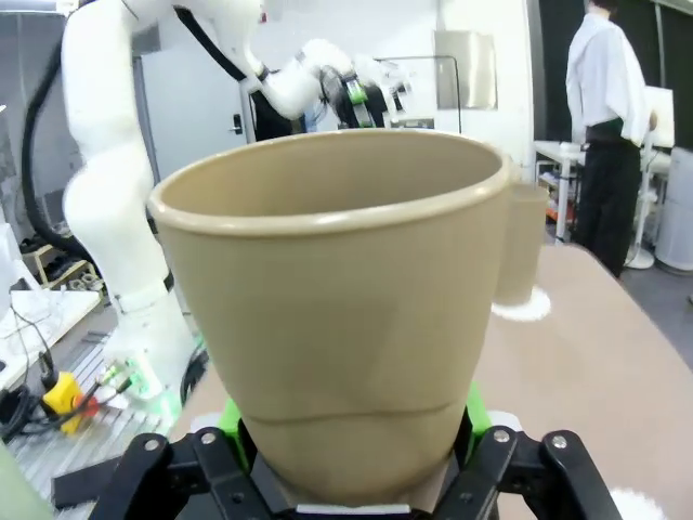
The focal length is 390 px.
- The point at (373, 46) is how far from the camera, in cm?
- It's roughly 325.5 cm from the lens.
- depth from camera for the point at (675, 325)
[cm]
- Roughly 160.6 cm from the viewpoint.
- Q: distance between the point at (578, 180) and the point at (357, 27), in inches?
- About 94.3 in, straight-line.
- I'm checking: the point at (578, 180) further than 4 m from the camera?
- nope
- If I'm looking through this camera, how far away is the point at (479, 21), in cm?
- The camera is 309.9 cm from the point at (479, 21).
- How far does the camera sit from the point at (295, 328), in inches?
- About 2.6 in.
